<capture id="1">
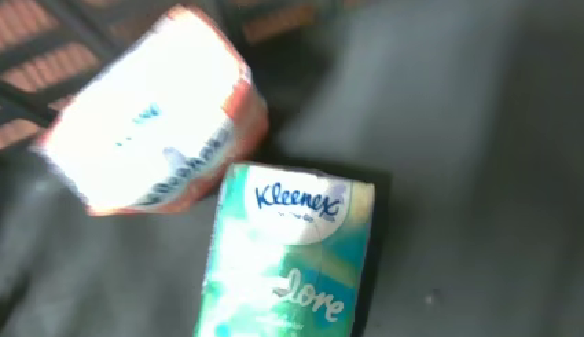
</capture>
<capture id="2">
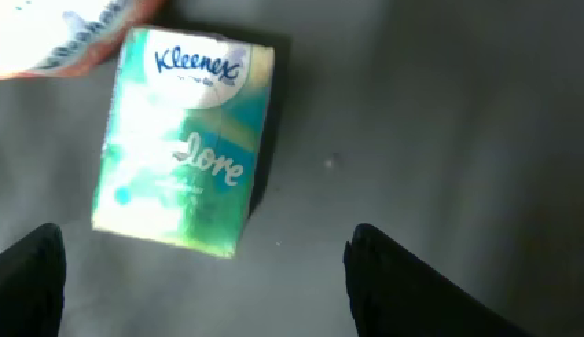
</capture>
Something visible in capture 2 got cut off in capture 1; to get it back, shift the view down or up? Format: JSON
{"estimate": "down"}

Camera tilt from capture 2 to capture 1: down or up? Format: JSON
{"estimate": "up"}

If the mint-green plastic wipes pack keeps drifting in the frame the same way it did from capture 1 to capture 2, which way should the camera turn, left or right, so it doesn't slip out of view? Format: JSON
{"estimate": "left"}

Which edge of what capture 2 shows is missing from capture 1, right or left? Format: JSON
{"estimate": "right"}

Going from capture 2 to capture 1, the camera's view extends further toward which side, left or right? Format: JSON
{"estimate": "left"}

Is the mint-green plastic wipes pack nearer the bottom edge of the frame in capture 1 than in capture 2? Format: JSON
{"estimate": "yes"}

